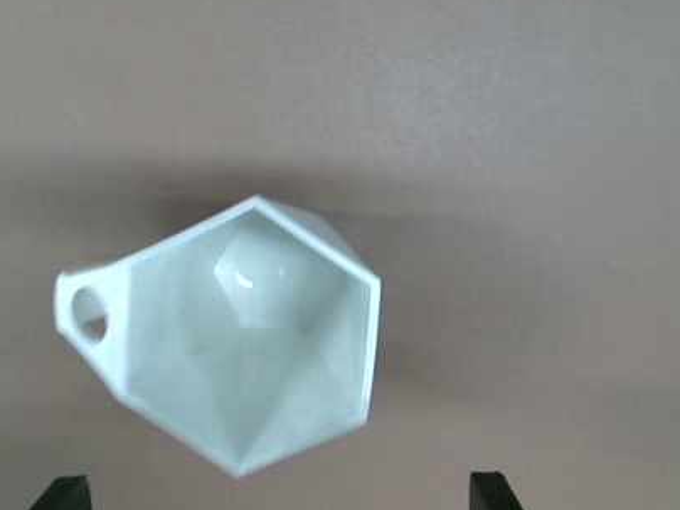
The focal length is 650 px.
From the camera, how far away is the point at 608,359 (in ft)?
1.00

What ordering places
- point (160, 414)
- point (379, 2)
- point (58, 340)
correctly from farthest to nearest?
point (58, 340), point (379, 2), point (160, 414)

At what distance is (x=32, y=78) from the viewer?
0.28 meters

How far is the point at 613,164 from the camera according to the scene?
0.29 metres

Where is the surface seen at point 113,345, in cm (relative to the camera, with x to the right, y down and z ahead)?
(-7.1, 2.9, 20.3)

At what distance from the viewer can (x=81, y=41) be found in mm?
282

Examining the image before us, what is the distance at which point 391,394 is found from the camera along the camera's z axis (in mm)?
309

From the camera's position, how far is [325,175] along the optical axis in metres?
0.29

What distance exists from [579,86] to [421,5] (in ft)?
0.25

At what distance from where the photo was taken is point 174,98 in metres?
0.29

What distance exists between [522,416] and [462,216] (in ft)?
0.33

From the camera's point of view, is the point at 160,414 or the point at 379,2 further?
the point at 379,2

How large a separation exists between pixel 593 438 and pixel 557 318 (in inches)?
2.43

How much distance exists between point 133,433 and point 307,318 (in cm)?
10.3

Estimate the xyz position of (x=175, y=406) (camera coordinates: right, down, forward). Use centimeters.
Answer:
(-5.4, 4.9, 21.1)

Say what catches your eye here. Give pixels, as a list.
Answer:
- cup (236,349)

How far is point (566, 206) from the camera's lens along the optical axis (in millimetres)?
293

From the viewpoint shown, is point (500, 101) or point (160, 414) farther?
point (500, 101)
